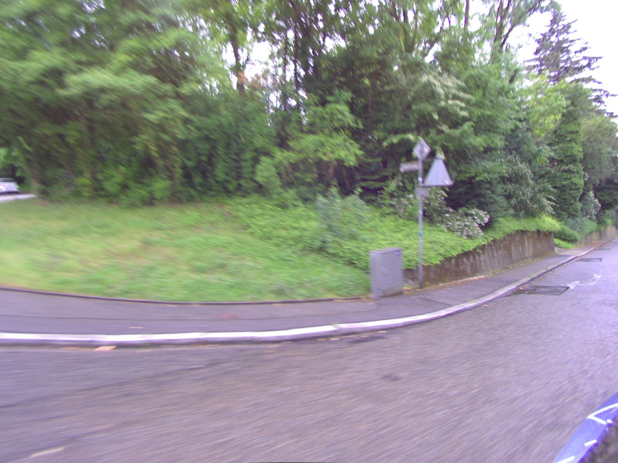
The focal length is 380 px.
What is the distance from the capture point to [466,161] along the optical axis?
557 inches

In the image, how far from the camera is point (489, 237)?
13798 mm

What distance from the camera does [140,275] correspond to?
277 inches

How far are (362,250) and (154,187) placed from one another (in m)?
6.23

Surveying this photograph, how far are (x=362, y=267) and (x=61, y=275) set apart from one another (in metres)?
6.61

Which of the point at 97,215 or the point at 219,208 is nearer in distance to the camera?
the point at 97,215

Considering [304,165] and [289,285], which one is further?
[304,165]

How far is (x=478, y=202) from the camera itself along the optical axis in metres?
13.8

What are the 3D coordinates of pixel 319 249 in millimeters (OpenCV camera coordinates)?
(269, 451, 9914)

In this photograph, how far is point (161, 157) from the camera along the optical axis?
11436 mm

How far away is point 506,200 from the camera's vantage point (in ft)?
55.3

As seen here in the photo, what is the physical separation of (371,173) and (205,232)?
7.02m

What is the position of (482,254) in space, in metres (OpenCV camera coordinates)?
(5.90, 0.75, 13.35)

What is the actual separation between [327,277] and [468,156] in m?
8.03

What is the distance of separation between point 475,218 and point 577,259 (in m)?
11.0

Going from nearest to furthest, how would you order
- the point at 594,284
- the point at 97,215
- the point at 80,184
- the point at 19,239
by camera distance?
the point at 19,239 → the point at 97,215 → the point at 594,284 → the point at 80,184

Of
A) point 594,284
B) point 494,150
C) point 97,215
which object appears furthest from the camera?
point 494,150

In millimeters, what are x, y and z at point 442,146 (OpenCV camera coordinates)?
(4229, -2616, 12365)

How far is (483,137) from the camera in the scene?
12.1 m

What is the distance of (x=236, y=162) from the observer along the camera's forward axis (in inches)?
468

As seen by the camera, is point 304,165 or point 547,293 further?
point 304,165

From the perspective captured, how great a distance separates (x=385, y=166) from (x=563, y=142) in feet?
92.9

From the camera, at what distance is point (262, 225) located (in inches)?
404
